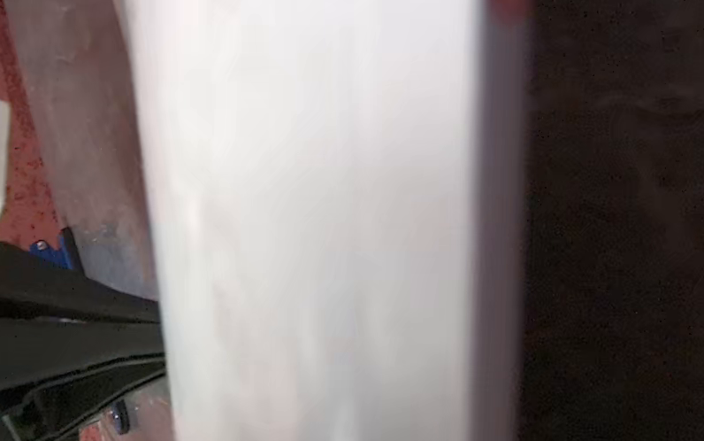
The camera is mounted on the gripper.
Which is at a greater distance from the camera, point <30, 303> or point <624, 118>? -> Point <30, 303>.
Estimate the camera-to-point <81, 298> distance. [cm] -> 19.5 cm.
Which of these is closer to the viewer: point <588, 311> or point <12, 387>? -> Point <588, 311>.
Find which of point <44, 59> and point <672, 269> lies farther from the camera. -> Point <44, 59>.
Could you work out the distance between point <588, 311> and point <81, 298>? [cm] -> 16.8 cm.
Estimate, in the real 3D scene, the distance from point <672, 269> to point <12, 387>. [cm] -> 18.3 cm.
